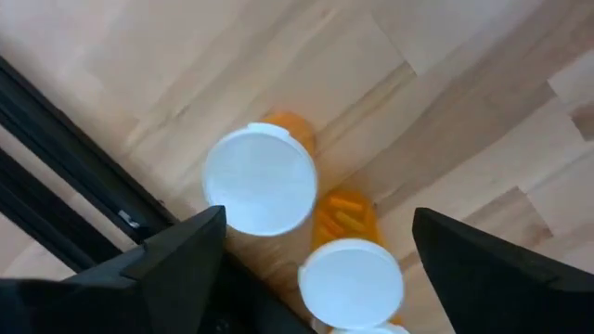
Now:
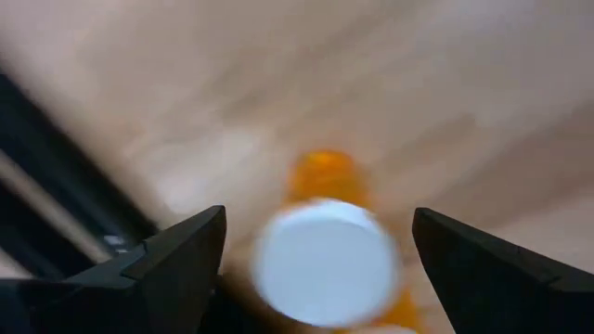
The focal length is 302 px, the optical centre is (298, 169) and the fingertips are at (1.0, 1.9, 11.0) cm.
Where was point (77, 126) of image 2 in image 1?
[89, 123]
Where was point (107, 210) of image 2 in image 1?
[118, 191]
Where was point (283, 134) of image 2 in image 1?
[251, 106]
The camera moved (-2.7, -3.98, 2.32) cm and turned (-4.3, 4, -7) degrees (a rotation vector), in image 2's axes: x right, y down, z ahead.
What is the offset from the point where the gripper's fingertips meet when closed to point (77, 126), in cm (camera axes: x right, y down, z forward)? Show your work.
Match in image 1: (89, 123)
Lens distortion: small
Corrected for the turn = (89, 123) rotated by (4.3, -4, 7) degrees = (61, 68)
Disparity in y = 68 - 126 = -58 px
Pixels from centre = 68 - 169 = -101 px
Depth = (focal length × move down - pixels from centre × move ahead) / disparity = (302 × (-3.98) - (-101) × 2.32) / (-58) = (-1201.96 - (-234.32)) / (-58) = -967.64 / (-58) = 16.7 cm
Right of the camera ≈ -12.4 cm
Down from the camera ≈ -2.4 cm
Offset = (right, down, depth) - fingertips = (-12.4, -2.4, 16.7) - (1.0, 1.9, 11.0) = (-13.4, -4.3, 5.7) cm
If I closed now, would that point be between the fingertips? no
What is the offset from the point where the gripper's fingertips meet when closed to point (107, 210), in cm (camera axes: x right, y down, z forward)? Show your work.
Match in image 1: (118, 191)
Lens distortion: small
Corrected for the turn = (118, 191) rotated by (4.3, -4, 7) degrees = (88, 144)
Disparity in y = 144 - 210 = -66 px
Pixels from centre = 144 - 169 = -25 px
Depth = (focal length × move down - pixels from centre × move ahead) / disparity = (302 × (-3.98) - (-25) × 2.32) / (-66) = (-1201.96 - (-58)) / (-66) = -1143.96 / (-66) = 17.3 cm
Right of the camera ≈ -11.1 cm
Down from the camera ≈ 2.4 cm
Offset = (right, down, depth) - fingertips = (-11.1, 2.4, 17.3) - (1.0, 1.9, 11.0) = (-12.1, 0.5, 6.3) cm
If I closed now, would that point be between the fingertips? no
